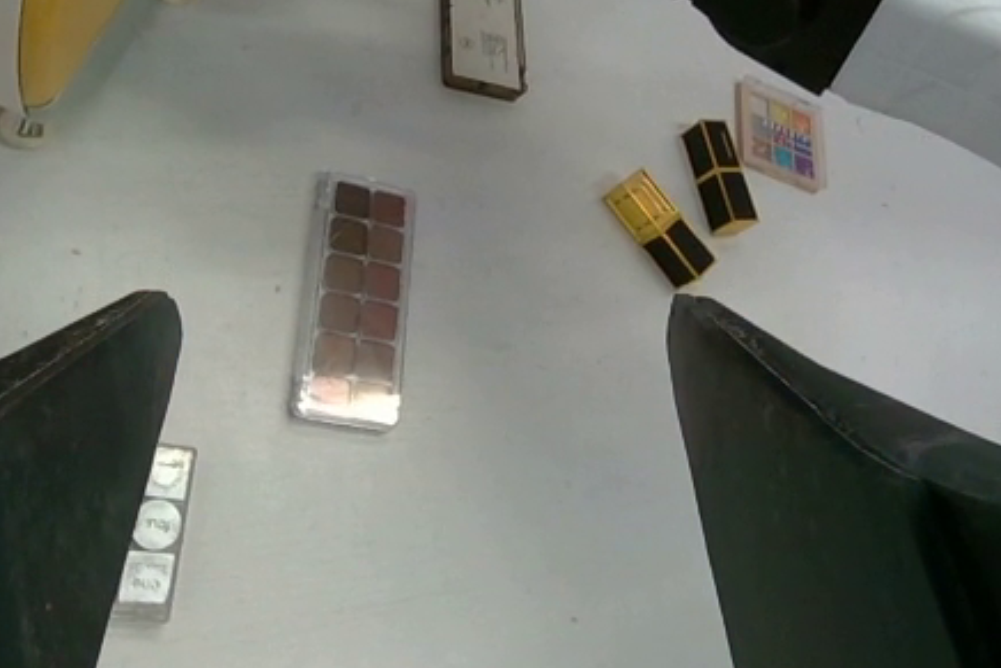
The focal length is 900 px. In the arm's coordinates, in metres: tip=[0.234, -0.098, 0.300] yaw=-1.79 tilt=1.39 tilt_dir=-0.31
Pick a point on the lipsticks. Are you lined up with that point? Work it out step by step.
Lipsticks: pixel (664, 226)
Spot straight below the gripper: (139, 535)
Offset right in the picture: about 0.270 m
Offset up in the picture: about 0.192 m
Picture right, in the arm's axes = (cos(yaw), sin(yaw)) = (cos(-1.79), sin(-1.79)) = (-0.217, -0.976)
Picture up, in the arm's axes = (-sin(yaw), cos(yaw)) = (0.976, -0.217)
Move = offset right * picture right + offset up * picture up = 0.270 * (-0.217, -0.976) + 0.192 * (0.976, -0.217) = (0.129, -0.305) m
Goal = tip + move = (0.234, -0.098) + (0.129, -0.305) = (0.363, -0.403) m
Length of the move = sqrt(0.129^2 + (-0.305)^2) = 0.331 m
Lined up (within 0.02 m)? 0.331 >= 0.02, so no
